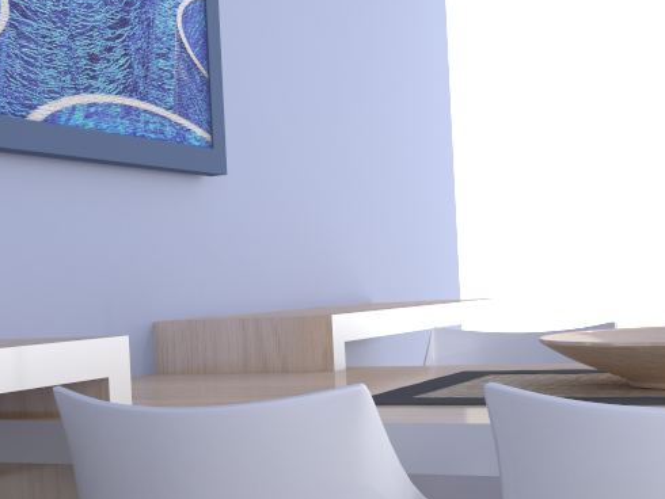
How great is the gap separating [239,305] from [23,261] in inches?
34.3

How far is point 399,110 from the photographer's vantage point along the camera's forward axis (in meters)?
4.29

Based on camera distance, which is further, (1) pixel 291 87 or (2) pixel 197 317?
(1) pixel 291 87

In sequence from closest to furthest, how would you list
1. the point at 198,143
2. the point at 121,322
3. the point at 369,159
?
the point at 121,322 → the point at 198,143 → the point at 369,159

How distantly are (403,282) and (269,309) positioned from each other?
1.01 meters

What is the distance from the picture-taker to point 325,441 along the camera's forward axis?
4.43 ft

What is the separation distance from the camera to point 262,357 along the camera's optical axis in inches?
105

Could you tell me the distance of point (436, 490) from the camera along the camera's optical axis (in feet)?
8.97

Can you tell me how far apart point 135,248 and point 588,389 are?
1226mm

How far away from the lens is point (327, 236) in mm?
3689

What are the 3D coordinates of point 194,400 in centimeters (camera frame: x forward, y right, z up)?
(205, -24, -26)

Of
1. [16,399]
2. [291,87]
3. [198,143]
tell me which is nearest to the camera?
[16,399]

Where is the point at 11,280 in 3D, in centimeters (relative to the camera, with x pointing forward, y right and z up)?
(235, -63, -6)

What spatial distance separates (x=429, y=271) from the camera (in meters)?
4.47

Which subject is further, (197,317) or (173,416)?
(197,317)

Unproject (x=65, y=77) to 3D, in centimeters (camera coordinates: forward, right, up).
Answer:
(244, -54, 35)

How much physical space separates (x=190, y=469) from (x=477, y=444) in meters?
0.38

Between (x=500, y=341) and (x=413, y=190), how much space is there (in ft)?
5.16

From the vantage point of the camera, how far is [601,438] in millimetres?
1186

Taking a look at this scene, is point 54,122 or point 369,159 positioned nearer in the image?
point 54,122

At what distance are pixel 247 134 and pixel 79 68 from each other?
838mm

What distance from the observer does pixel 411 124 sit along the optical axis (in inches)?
173

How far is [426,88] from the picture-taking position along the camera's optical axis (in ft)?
14.9
